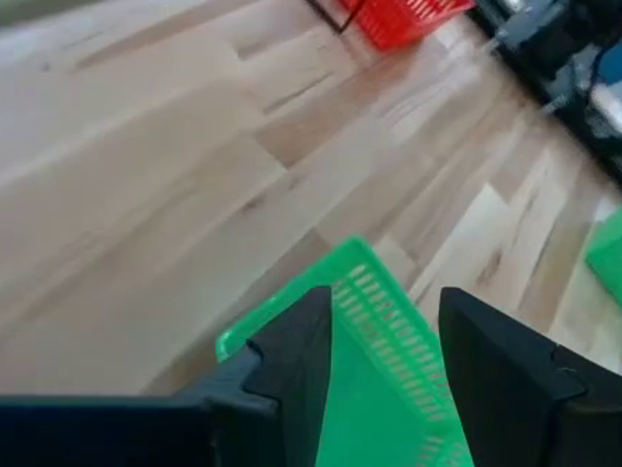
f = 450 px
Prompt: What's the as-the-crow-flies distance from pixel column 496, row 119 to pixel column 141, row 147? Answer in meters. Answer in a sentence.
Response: Pixel column 496, row 119 and pixel column 141, row 147 sit about 0.384 m from each other.

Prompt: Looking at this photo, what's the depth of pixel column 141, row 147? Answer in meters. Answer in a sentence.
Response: As far as I can tell, pixel column 141, row 147 is 0.308 m from the camera.

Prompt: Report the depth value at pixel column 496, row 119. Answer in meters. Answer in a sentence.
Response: The camera is separated from pixel column 496, row 119 by 0.500 m.

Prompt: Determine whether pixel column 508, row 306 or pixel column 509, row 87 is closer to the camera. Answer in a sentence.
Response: Of the two, pixel column 508, row 306 and pixel column 509, row 87, the one nearest the camera is pixel column 508, row 306.

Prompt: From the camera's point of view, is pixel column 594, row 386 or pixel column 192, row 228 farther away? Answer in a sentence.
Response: From the camera's viewpoint, the farther of pixel column 192, row 228 and pixel column 594, row 386 is pixel column 192, row 228.

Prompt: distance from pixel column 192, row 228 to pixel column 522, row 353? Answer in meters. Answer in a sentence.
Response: Measured in 3D, the distance from pixel column 192, row 228 to pixel column 522, row 353 is 0.259 m.

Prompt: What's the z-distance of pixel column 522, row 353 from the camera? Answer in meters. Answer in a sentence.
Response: The depth of pixel column 522, row 353 is 0.069 m.

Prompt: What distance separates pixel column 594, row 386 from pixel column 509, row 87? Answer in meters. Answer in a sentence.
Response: The distance separating pixel column 594, row 386 and pixel column 509, row 87 is roughly 0.559 m.

